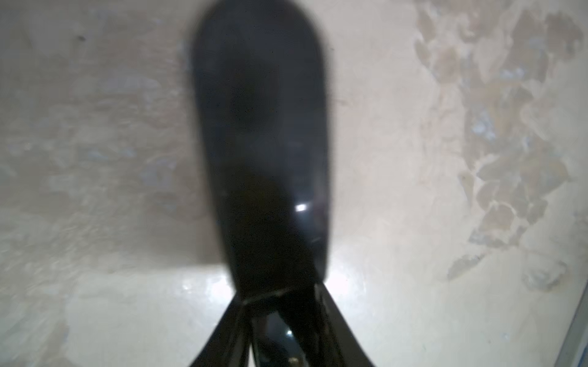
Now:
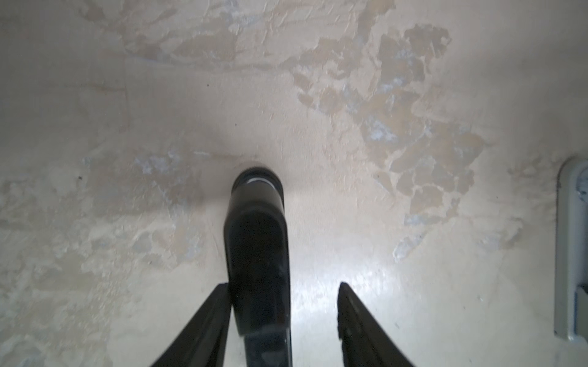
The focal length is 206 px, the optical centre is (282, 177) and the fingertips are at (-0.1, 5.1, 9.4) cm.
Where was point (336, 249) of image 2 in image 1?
[395, 248]
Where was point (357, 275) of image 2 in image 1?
[406, 284]
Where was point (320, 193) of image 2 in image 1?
[399, 177]
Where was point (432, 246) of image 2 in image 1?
[485, 271]
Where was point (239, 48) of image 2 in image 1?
out of view
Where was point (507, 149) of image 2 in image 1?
[582, 191]
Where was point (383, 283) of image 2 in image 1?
[428, 299]
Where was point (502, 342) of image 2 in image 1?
out of view
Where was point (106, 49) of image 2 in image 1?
out of view
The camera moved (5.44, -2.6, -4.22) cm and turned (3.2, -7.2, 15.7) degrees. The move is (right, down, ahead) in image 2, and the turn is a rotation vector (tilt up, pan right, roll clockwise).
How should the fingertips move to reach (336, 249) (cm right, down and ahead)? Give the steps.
In image 1: (395, 248)
Lens distortion: small
With the camera's turn undone = (395, 248) rotated by (-3.2, 7.2, -15.7) degrees = (453, 227)
Shift in x = 453 − 336 = 117 px
Pixels from centre = 453 − 282 = 171 px
Depth = (focal length × move right − pixels from centre × move ahead) / shift = (206 × 5.44 − 171 × (-4.22)) / 117 = (1120.64 − (-721.62)) / 117 = 1842.26 / 117 = 15.7 cm
Right of the camera ≈ 4.1 cm
Down from the camera ≈ 5.1 cm
Offset = (right, down, depth) − fingertips = (4.1, 5.1, 15.7) − (-0.1, 5.1, 9.4) = (4.2, 0.0, 6.3) cm
Between the fingers? no
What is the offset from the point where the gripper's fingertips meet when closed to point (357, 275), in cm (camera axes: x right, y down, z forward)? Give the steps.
In image 1: (406, 284)
Lens distortion: small
With the camera's turn undone = (406, 284) rotated by (-3.2, 7.2, -15.7) degrees = (479, 264)
Shift in x = 479 − 357 = 122 px
Pixels from centre = 479 − 282 = 197 px
Depth = (focal length × move right − pixels from centre × move ahead) / shift = (206 × 5.44 − 197 × (-4.22)) / 122 = (1120.64 − (-831.34)) / 122 = 1951.98 / 122 = 16.0 cm
Right of the camera ≈ 5.9 cm
Down from the camera ≈ 7.2 cm
Offset = (right, down, depth) − fingertips = (5.9, 7.2, 16.0) − (-0.1, 5.1, 9.4) = (6.0, 2.1, 6.6) cm
Between the fingers? no
